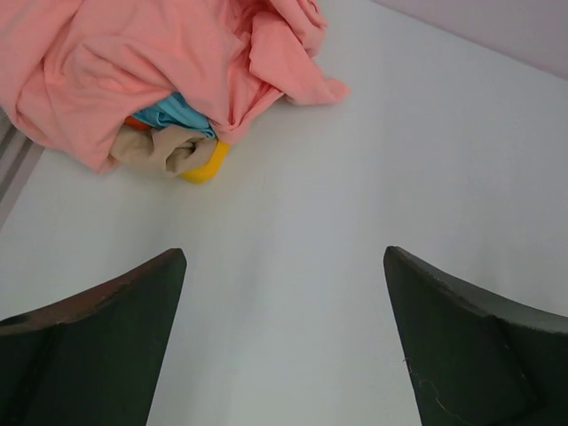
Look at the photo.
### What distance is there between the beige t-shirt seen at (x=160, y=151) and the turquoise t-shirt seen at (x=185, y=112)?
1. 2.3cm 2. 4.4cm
2

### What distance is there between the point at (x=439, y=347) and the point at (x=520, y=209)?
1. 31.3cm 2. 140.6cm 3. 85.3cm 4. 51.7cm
4

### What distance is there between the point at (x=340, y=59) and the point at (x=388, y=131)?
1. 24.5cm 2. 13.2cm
2

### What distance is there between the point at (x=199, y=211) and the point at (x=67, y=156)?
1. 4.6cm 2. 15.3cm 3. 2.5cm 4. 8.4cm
2

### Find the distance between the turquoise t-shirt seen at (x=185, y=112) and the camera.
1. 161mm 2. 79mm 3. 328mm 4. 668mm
3

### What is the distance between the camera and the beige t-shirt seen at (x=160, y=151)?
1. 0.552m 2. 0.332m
2

